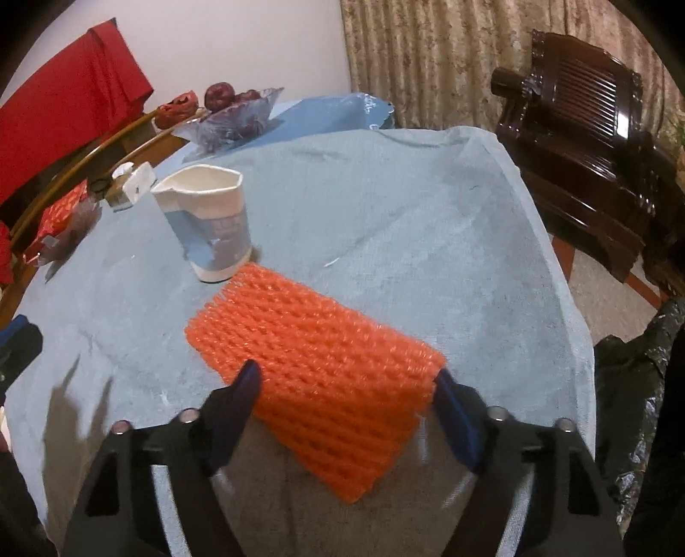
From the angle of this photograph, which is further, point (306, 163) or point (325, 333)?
point (306, 163)

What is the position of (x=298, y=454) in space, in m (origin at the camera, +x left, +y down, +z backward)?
(0.019, 0.069, -0.095)

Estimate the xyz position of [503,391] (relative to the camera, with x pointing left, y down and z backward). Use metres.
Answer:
(-0.072, 0.045, -0.096)

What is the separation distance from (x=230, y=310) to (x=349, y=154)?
0.212 metres

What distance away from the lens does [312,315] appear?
128 millimetres

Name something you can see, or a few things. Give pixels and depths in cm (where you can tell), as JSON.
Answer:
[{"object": "black trash bag", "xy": [634, 386]}, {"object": "orange foam net", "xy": [317, 377]}, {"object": "crushed paper cup", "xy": [210, 227], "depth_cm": 14.1}]

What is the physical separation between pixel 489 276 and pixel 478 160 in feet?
0.418

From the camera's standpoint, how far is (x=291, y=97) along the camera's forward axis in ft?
5.124

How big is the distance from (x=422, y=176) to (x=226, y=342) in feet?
0.692

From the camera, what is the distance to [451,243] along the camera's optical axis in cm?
16.3

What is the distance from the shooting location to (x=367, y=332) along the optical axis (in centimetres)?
11.8

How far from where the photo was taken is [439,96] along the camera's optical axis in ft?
4.751

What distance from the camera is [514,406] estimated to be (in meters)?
0.090

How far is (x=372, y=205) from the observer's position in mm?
203

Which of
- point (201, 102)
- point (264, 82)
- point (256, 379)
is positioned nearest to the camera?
point (256, 379)

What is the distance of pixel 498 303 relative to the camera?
0.405ft

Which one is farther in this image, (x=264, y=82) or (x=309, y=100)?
(x=264, y=82)

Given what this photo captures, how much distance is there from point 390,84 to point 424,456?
7.671 feet
